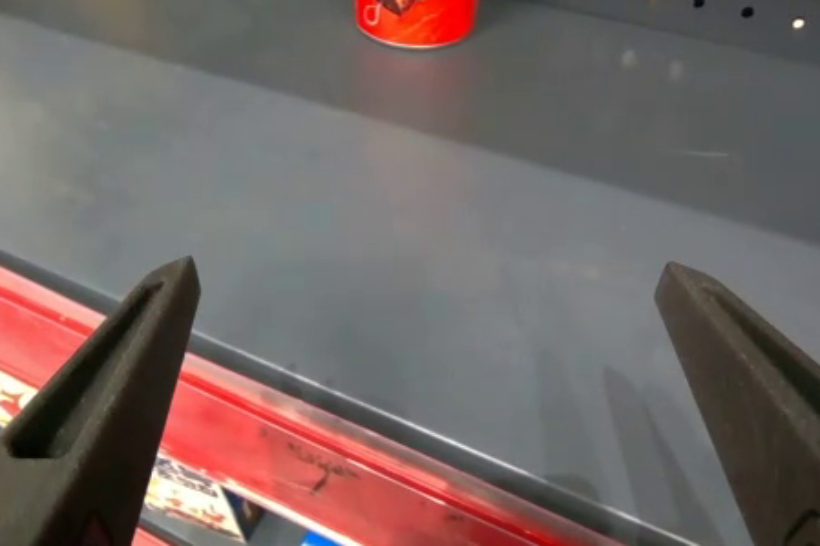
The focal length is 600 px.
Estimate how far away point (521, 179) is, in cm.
27.0
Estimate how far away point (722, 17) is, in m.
0.385
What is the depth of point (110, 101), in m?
0.313
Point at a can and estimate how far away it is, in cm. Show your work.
Pixel: (415, 2)
Endpoints: (357, 9), (475, 9)
Apparent span = 475 - 357 = 118 px
Real span ≈ 7.4 cm
Depth = focal length × real span / apparent span = 600 × 7.4 / 118 = 37.6 cm
